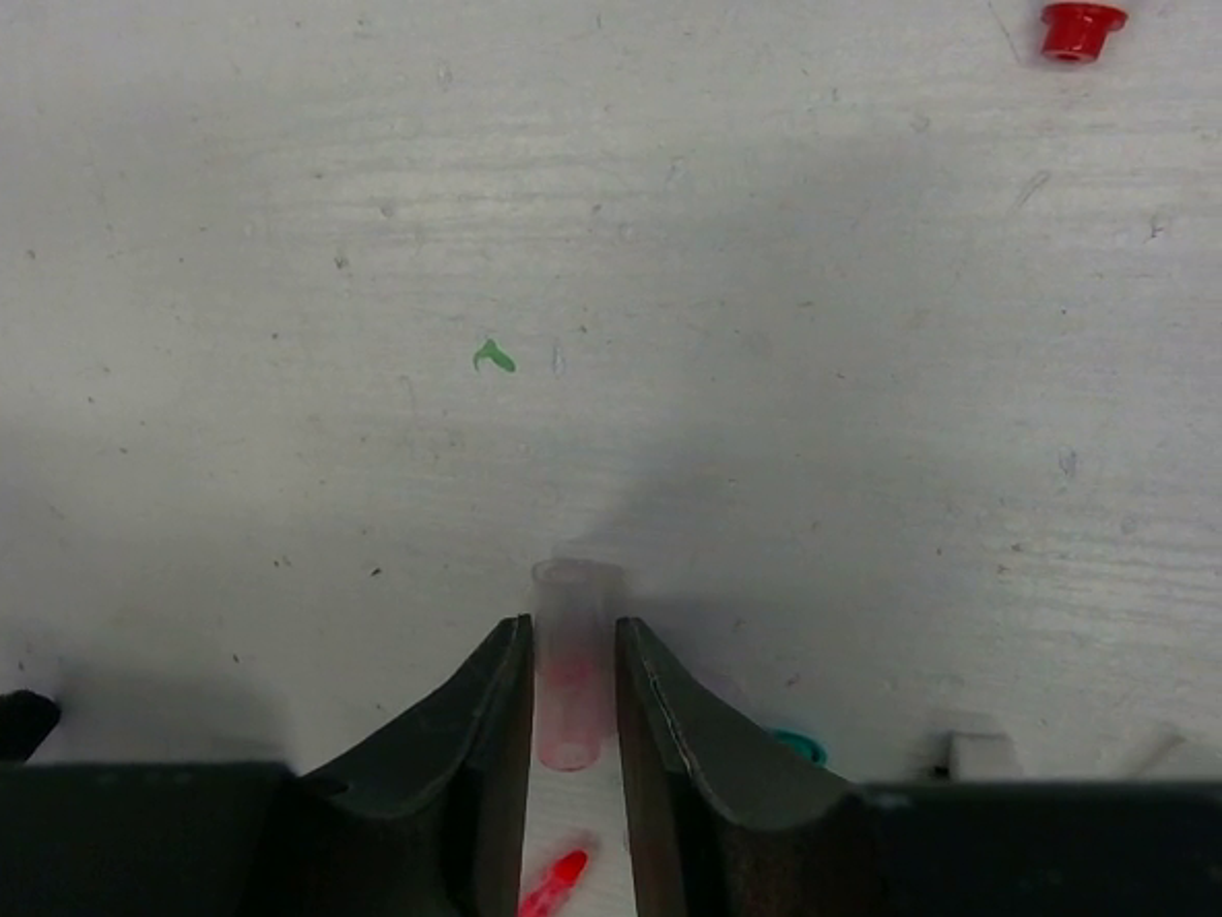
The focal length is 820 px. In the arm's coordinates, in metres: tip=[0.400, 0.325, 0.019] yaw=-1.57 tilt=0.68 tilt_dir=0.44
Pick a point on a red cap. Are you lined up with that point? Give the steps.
Red cap: at (1070, 46)
Going straight down, the gripper lands at: (579, 598)
Error right in the picture ~ 0.068 m
Error up in the picture ~ 0.087 m
Picture right, in the arm's axes = (cos(yaw), sin(yaw)) = (cos(-1.57), sin(-1.57)) = (0.001, -1.000)
Picture up, in the arm's axes = (-sin(yaw), cos(yaw)) = (1.000, 0.001)
Move = error right * picture right + error up * picture up = 0.068 * (0.001, -1.000) + 0.087 * (1.000, 0.001) = (0.087, -0.068) m
Goal = tip + move = (0.400, 0.325) + (0.087, -0.068) = (0.487, 0.257) m
Distance to move = sqrt(0.087**2 + (-0.068)**2) = 0.110 m
Lined up (within 0.02 m)? 0.110 >= 0.02, so no
